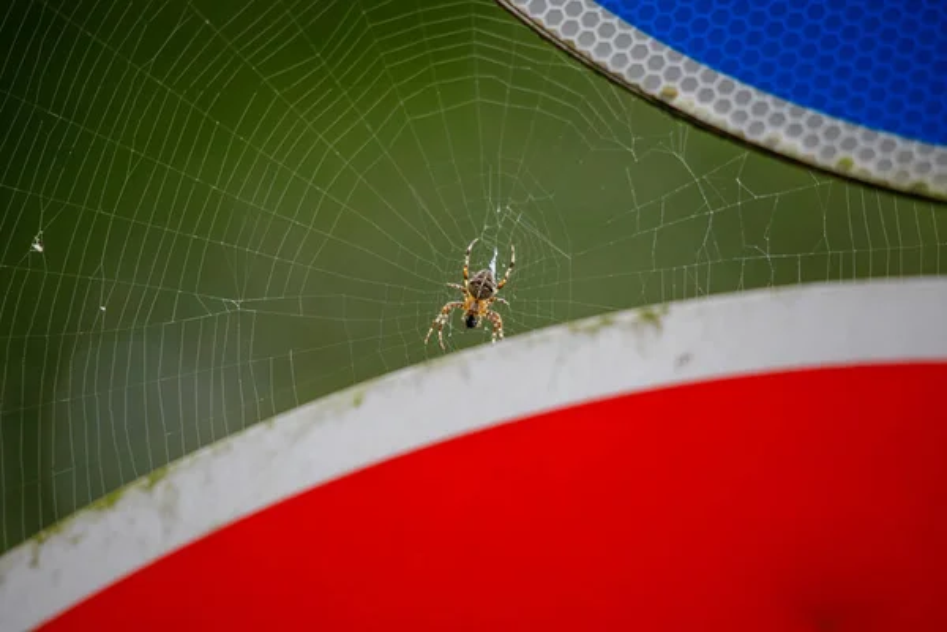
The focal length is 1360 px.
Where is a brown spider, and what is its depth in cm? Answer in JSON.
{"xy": [475, 299], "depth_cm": 38.9}
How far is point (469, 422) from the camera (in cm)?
25.3
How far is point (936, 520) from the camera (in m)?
0.246
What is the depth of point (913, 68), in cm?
24.1
